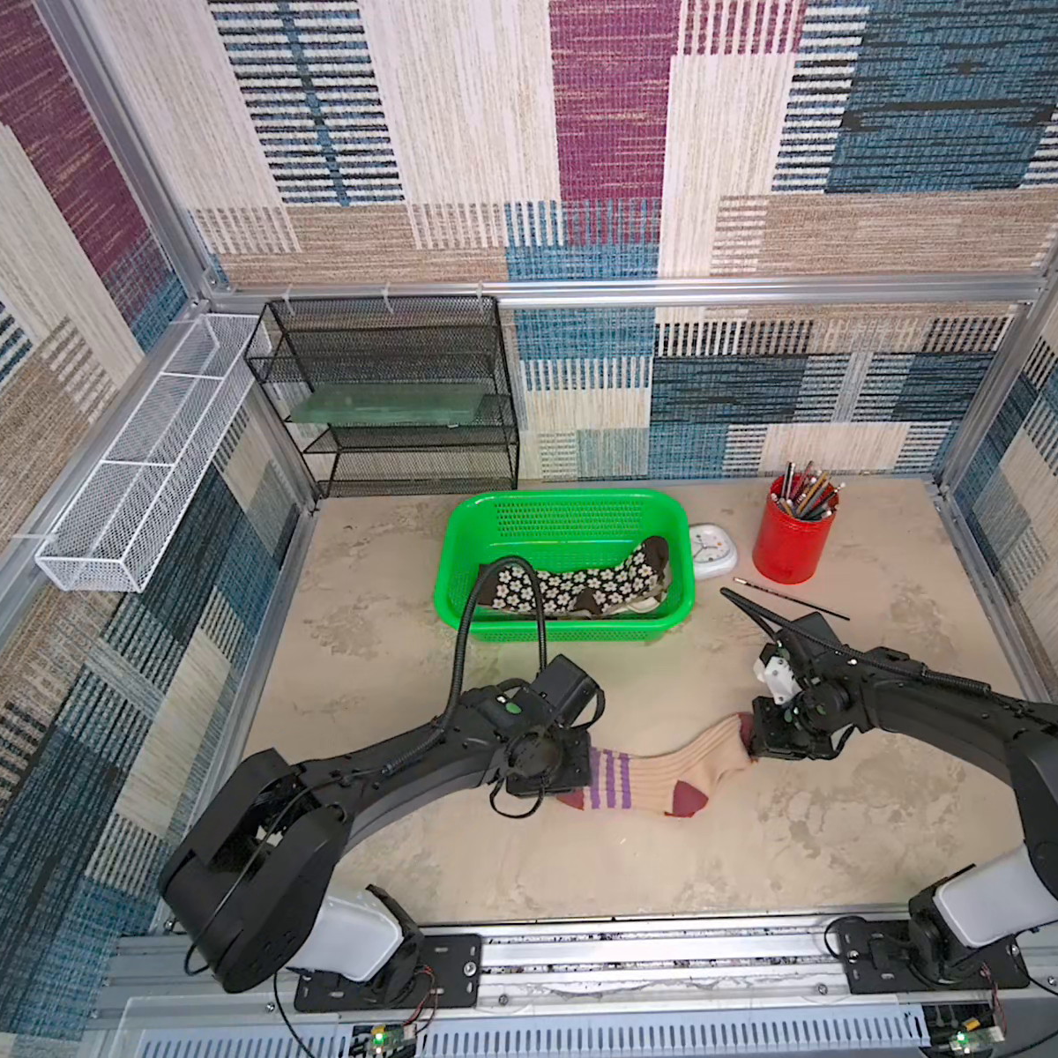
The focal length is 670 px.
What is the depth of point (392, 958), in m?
0.638
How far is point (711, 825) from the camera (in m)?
0.858
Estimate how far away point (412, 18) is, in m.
0.710
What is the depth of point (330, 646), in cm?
102.3
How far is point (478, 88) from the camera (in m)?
0.764
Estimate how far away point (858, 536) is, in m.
1.143
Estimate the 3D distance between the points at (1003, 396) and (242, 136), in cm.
115.1
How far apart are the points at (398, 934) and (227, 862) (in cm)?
24.4
